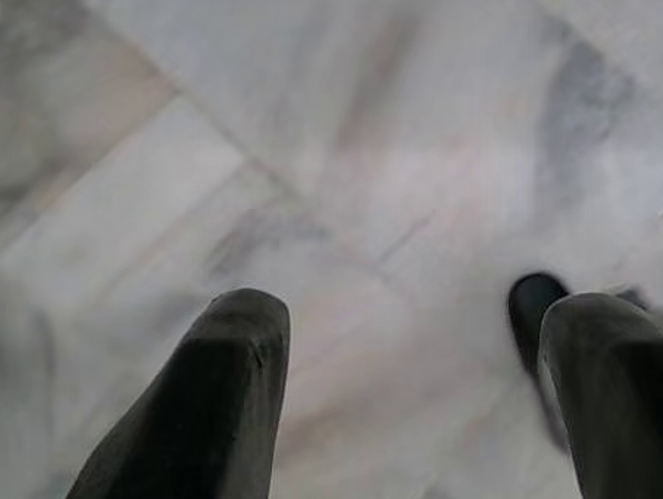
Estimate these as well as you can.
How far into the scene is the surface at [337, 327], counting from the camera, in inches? 26
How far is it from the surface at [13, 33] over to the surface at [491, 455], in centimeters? 73
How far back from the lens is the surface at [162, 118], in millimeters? 698
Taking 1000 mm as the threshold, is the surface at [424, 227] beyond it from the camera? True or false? false
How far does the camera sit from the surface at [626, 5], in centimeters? 59
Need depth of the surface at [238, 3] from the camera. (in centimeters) 68
